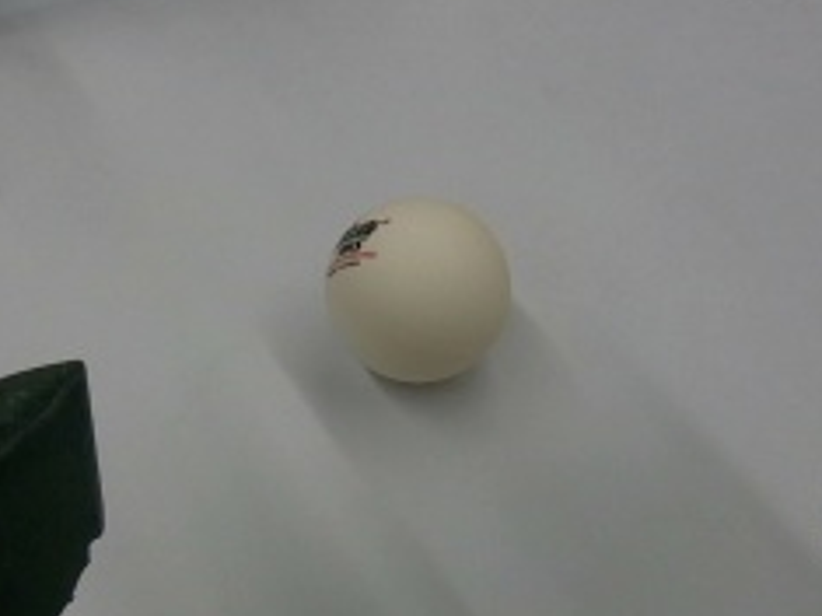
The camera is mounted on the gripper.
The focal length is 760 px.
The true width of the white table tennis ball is 3.7 cm.
